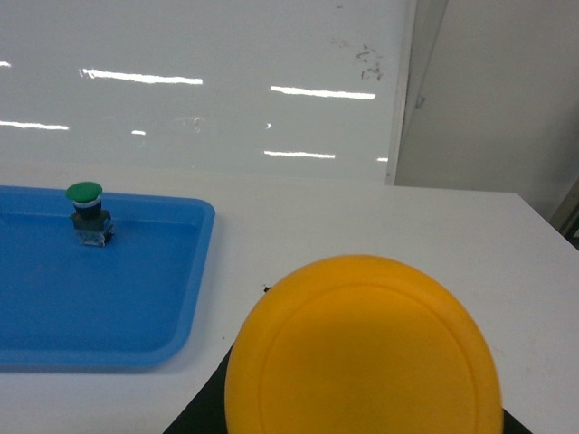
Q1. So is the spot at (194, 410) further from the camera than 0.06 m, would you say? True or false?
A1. true

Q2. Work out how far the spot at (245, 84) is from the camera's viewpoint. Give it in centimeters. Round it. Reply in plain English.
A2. The spot at (245, 84) is at a depth of 63 cm.

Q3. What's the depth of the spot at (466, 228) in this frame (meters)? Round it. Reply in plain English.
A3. From the lens, the spot at (466, 228) is about 0.60 m away.

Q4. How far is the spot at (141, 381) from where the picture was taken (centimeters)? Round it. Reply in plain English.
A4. The z-distance from the camera to the spot at (141, 381) is 33 cm.

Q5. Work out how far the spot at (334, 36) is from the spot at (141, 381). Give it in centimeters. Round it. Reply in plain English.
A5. The real-world distance between the spot at (334, 36) and the spot at (141, 381) is approximately 59 cm.

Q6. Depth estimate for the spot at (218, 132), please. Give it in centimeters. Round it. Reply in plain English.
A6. The spot at (218, 132) is at a depth of 64 cm.

